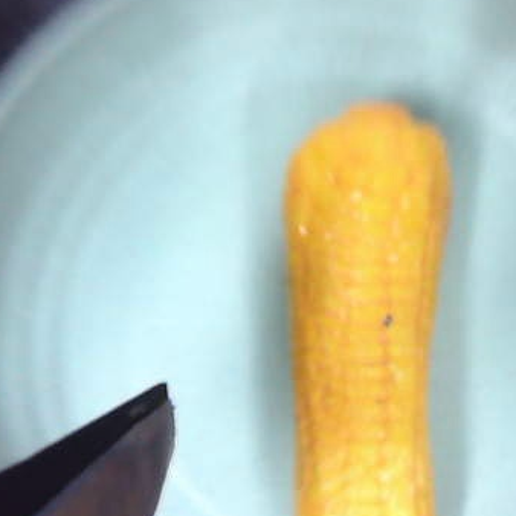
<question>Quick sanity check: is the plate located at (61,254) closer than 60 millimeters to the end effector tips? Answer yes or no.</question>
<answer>No</answer>
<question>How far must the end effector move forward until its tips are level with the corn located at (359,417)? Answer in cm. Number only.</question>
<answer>1.7</answer>
